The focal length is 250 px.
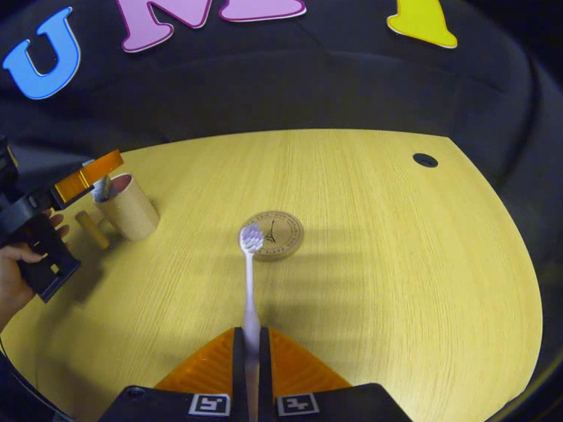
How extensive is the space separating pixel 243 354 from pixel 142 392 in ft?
0.191

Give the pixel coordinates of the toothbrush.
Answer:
(250, 289)

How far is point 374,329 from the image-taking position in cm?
21.0

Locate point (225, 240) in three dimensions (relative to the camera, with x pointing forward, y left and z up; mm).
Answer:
(321, 77, -47)

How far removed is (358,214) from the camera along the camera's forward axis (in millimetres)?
333

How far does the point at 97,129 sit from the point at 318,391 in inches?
29.98

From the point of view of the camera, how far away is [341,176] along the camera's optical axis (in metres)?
0.404

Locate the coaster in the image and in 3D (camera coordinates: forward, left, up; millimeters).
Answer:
(278, 234), at (318, 4, -35)

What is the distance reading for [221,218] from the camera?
354mm

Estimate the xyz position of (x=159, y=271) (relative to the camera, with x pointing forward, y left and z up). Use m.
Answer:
(0.288, 0.166, -0.094)

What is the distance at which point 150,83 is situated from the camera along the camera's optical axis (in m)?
0.402

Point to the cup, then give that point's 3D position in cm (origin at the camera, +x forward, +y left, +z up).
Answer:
(129, 208), at (29.8, 22.0, 0.7)

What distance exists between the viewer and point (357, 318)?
0.222 m

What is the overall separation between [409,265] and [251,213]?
0.238 metres

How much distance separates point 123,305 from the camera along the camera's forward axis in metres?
0.247

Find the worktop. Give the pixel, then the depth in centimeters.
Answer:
(397, 266), 26.3 centimeters

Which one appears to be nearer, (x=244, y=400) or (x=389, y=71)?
(x=244, y=400)

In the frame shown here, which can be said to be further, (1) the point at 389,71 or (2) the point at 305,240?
(1) the point at 389,71

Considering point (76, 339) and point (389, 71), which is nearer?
point (76, 339)

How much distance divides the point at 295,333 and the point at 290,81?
1.604ft

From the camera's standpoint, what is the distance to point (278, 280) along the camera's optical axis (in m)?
0.268
